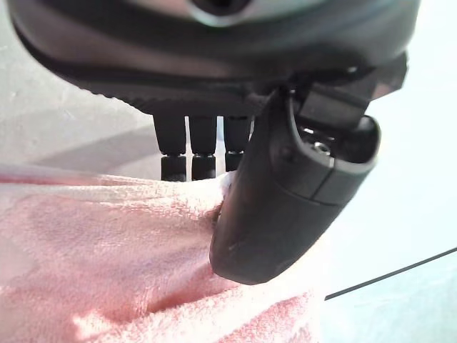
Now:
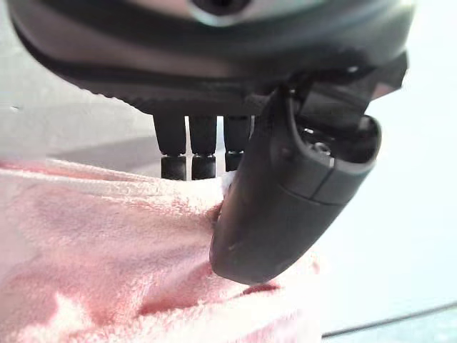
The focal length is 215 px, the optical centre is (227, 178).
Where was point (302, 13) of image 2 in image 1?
on the gripper
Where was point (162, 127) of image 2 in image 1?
on the gripper
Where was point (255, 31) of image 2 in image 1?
on the gripper
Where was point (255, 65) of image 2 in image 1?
on the gripper
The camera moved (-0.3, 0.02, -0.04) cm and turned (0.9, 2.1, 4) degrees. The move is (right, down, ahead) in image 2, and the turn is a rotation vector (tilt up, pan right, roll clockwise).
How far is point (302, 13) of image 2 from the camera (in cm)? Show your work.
Same point in image 1: it moves with the camera, so can't triangulate
Depth ≈ 3.9 cm
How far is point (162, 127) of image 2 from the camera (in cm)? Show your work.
Same point in image 1: it moves with the camera, so can't triangulate
Depth ≈ 5.2 cm
